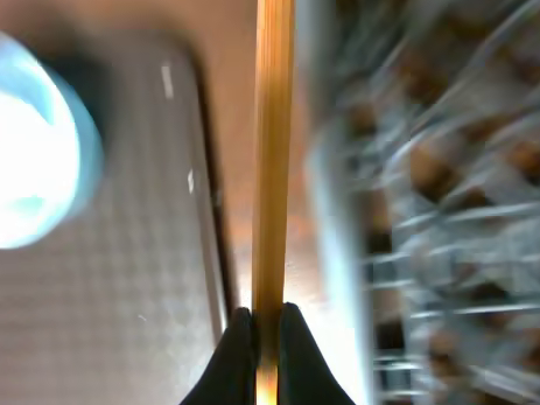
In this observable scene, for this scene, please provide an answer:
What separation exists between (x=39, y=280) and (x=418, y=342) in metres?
0.266

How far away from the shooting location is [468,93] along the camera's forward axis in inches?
8.50

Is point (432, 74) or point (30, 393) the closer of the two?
point (432, 74)

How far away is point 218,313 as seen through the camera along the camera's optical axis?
25.5 cm

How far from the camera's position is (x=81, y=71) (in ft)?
0.834

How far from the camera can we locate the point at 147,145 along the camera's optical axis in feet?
0.828

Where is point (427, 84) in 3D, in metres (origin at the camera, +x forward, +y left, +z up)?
(0.219, -0.090, 0.068)

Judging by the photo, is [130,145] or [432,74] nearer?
[432,74]

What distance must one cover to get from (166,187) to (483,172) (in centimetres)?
19.4

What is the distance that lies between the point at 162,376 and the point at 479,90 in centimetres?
27.5

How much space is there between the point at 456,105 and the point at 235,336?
0.198 metres

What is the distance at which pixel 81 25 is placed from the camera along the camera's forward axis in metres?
0.253

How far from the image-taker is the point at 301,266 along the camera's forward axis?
0.246 m

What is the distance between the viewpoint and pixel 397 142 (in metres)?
0.218

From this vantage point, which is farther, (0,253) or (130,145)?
(0,253)

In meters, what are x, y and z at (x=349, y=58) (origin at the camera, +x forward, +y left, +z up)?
(0.218, -0.045, 0.082)

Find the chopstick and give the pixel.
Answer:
(273,131)

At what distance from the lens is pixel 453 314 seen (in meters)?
0.224
